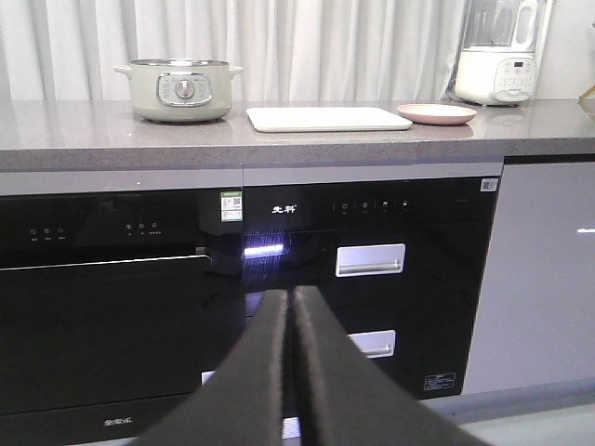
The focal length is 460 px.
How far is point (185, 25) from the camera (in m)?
1.390
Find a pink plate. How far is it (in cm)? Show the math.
Location: (422, 113)
Opposite edges: (401, 114), (475, 114)
Size in the image = 475 - 401 = 74 px
Physical size ≈ 17.8 cm
Distance from the camera = focal length * physical size / size in the image = 460 * 17.8 / 74 = 110.6 cm
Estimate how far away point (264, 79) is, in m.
1.507
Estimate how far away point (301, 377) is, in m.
0.097
